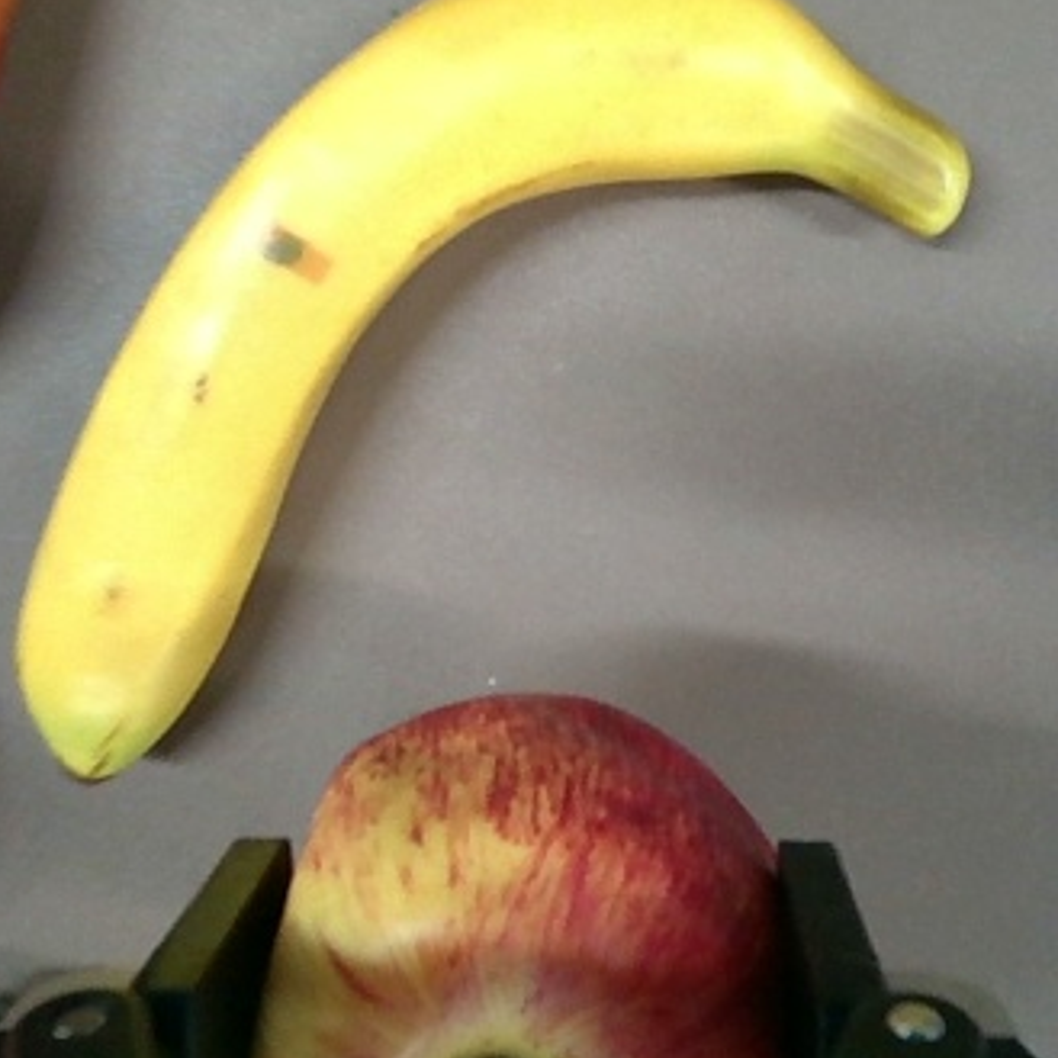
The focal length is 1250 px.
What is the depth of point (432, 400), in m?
0.237
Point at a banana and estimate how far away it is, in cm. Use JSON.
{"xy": [551, 72], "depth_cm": 19.5}
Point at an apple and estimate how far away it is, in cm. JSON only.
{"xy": [516, 1033], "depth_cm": 12.5}
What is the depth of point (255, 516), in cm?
21.4
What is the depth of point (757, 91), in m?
0.199
